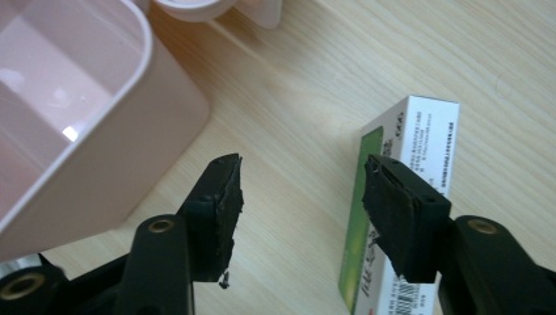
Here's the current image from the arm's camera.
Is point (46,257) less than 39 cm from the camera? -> Yes.
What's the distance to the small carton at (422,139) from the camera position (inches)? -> 6.1 in.
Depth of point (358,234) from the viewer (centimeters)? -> 20.5 cm.
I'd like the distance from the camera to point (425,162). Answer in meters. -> 0.153 m.
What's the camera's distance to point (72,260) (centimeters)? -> 24.5 cm.
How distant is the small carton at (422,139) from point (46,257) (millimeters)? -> 309 mm.
